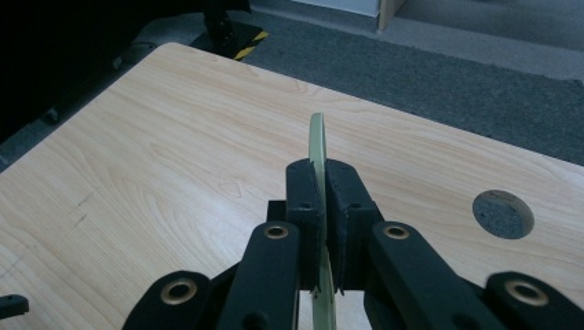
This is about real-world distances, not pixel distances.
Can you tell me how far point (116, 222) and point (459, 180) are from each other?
0.36 metres

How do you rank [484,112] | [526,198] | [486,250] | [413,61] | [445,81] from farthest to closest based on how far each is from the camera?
[413,61]
[445,81]
[484,112]
[526,198]
[486,250]

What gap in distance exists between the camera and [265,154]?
13.79 inches

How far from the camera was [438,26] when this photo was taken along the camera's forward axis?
137.3cm

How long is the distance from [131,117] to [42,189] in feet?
0.45

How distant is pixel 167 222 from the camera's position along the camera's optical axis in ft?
1.04

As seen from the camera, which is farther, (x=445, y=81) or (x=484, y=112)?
(x=445, y=81)

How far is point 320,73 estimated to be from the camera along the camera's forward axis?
1.31m

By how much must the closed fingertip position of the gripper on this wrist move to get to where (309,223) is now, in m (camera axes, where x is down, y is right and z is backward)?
(0.009, -0.004, 0.035)

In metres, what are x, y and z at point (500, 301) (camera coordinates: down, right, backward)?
(0.025, 0.038, -0.053)

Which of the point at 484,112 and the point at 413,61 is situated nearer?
the point at 484,112

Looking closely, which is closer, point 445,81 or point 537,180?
point 537,180

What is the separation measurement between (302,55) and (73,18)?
87.7cm

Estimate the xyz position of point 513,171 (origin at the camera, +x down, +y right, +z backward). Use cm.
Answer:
(0.7, 22.1, -29.6)

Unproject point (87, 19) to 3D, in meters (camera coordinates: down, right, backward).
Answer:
(-0.501, -0.705, -1.026)

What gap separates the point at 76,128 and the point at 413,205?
17.90 inches

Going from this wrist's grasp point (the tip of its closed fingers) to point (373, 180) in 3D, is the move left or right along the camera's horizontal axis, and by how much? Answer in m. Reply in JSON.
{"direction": "right", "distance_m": 0.077}

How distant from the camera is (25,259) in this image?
12.48 inches

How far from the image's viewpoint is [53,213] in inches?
13.60

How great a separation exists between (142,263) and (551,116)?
1300mm

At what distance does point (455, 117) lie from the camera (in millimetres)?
1078

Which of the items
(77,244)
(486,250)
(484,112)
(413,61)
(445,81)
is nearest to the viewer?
(486,250)

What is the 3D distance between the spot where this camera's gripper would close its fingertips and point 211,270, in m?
0.21

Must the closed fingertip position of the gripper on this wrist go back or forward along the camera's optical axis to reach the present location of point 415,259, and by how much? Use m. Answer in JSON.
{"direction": "back", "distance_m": 0.051}

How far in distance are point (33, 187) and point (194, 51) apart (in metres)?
0.29

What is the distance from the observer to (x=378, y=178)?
313mm

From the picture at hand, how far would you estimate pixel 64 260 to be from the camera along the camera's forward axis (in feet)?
1.02
